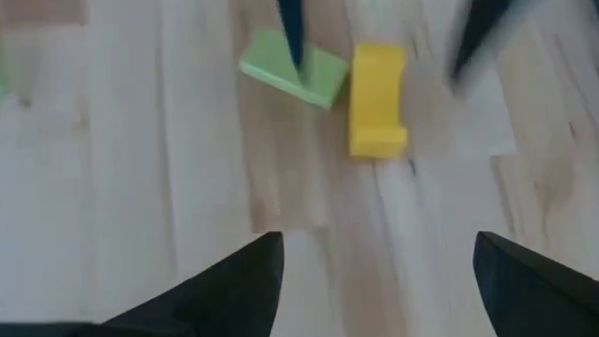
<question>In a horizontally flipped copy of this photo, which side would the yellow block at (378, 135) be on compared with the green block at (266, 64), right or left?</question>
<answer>Left.</answer>
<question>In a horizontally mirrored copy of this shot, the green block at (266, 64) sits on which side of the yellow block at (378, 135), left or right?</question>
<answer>Right.</answer>
